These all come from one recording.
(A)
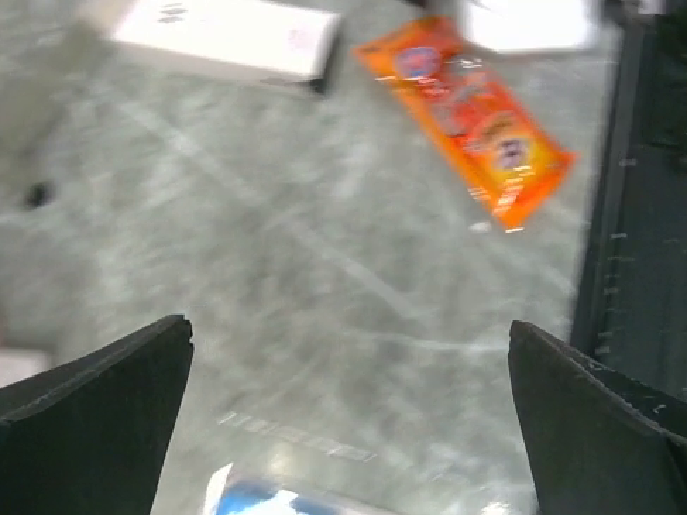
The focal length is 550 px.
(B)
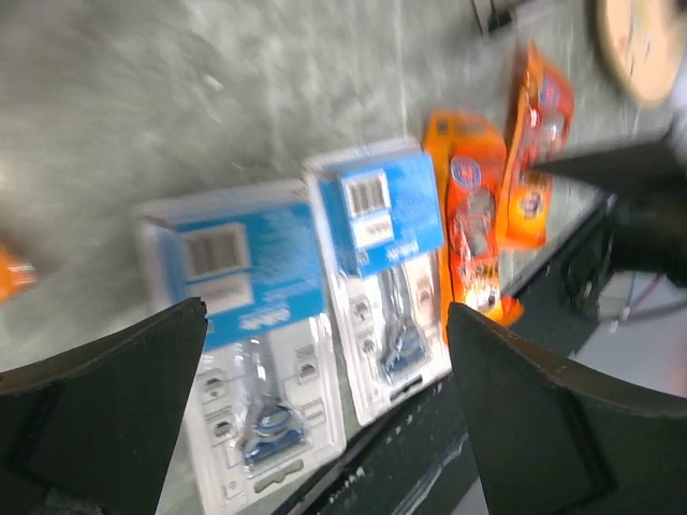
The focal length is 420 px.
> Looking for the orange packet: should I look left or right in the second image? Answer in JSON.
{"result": "right"}
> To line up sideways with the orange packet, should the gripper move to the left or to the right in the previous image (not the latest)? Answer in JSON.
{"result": "right"}
